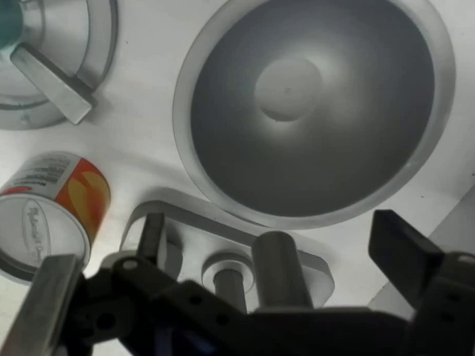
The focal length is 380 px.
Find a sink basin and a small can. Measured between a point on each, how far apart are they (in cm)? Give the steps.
Sink basin: at (309, 154), depth ≈ 26.6 cm
Small can: at (41, 212), depth ≈ 21.5 cm
Difference across the image ≈ 17.0 cm
Depth difference = 26.6 − 21.5 = 5.1 cm
Distance = √(difference across the image² + depth difference²) = √(17.0² + 5.1²) = 17.7 cm
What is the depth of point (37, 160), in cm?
25.0
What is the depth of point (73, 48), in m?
0.24
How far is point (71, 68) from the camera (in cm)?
24.2
